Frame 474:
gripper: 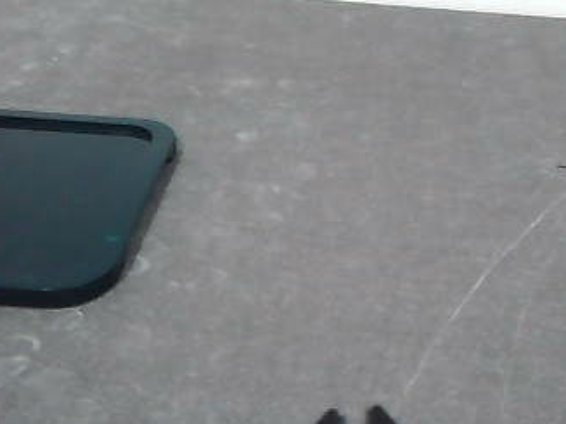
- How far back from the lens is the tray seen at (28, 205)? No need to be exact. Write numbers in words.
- Thirty-eight centimetres
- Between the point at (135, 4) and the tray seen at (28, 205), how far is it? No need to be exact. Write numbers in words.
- Thirty-three centimetres
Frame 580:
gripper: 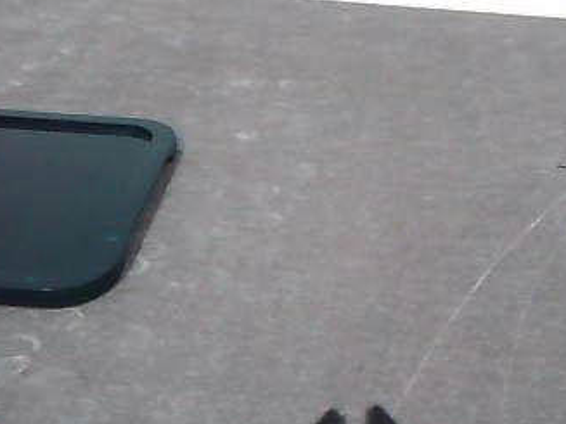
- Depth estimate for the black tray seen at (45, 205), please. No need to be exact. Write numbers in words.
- Thirty-eight centimetres
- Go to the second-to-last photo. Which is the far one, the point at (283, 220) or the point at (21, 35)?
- The point at (21, 35)
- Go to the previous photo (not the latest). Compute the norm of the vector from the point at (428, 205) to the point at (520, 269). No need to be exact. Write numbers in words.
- Seven centimetres
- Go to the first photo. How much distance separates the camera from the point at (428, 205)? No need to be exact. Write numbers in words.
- Forty-one centimetres
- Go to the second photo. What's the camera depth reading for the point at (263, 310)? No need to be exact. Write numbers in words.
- Thirty-three centimetres
